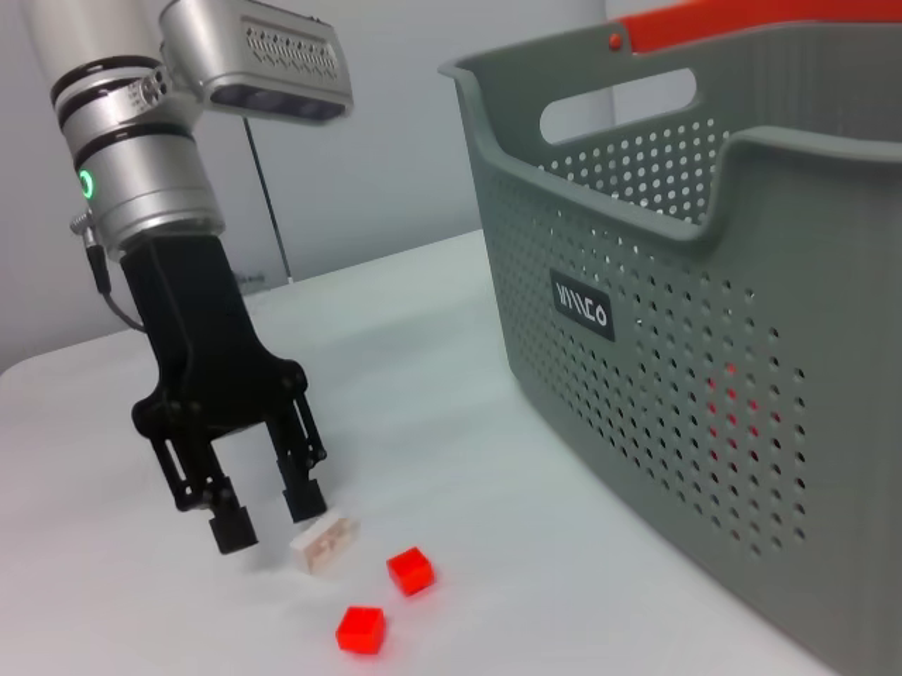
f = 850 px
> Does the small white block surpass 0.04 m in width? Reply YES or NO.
NO
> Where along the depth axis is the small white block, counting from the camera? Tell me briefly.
Roughly 0.43 m from the viewpoint.
